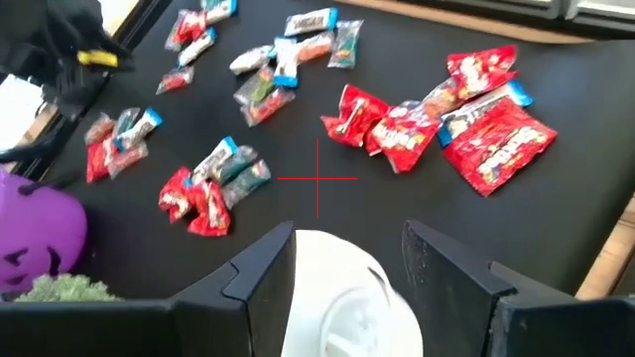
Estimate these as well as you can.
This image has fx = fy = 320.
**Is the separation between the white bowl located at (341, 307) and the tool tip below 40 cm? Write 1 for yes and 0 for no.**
1

